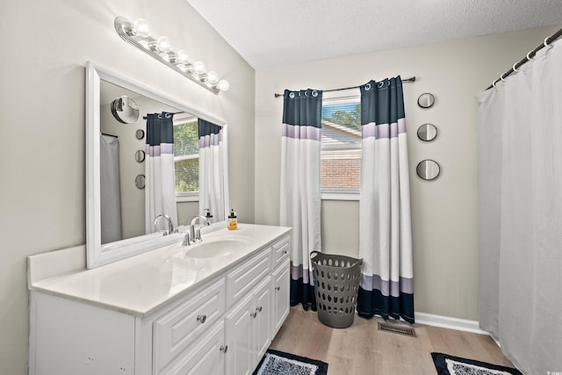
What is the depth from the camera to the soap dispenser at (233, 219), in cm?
203.1
